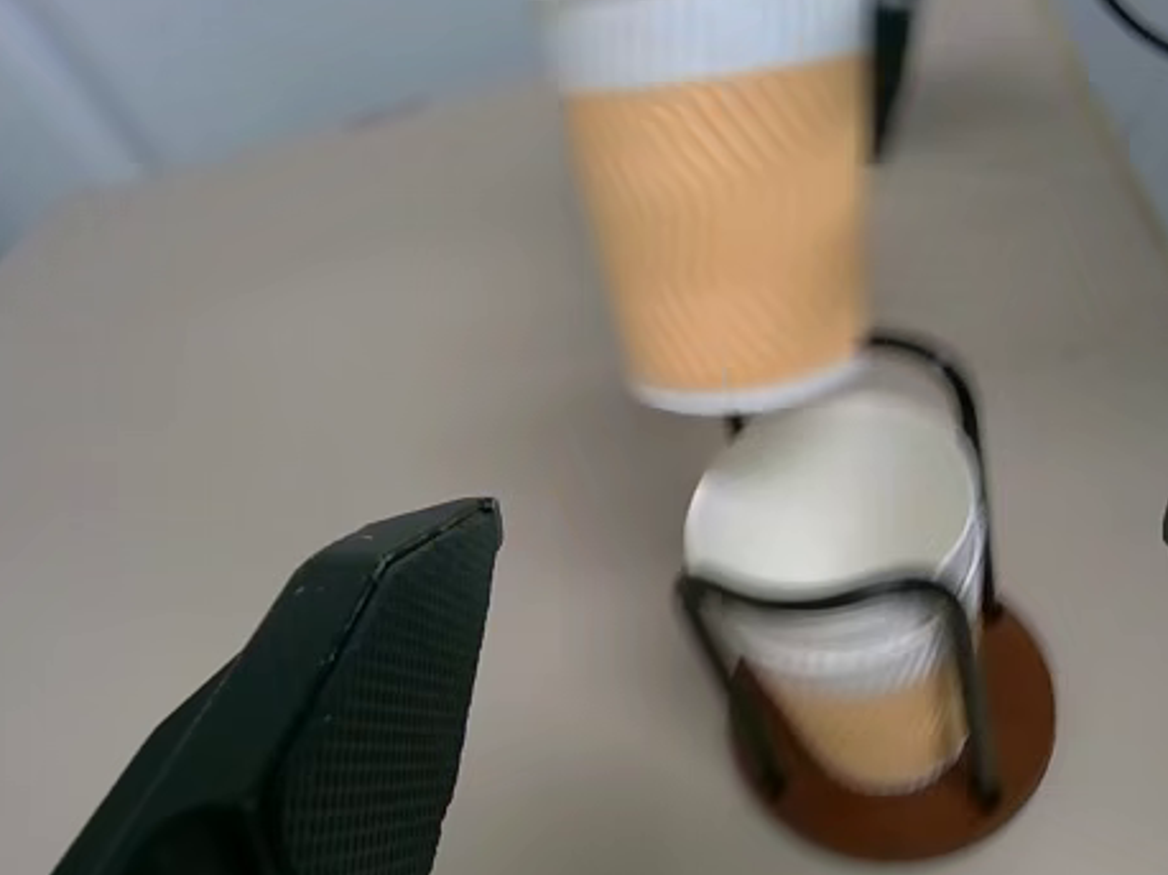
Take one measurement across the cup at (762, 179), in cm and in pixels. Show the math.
Actual size ≈ 6.2 cm
Endpoints: (586, 203), (866, 165)
Apparent size = √((866 − 586)² + (203 − 165)²) = 283 px
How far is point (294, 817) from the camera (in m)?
0.06
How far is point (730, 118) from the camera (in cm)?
19.9
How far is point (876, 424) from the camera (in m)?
0.26
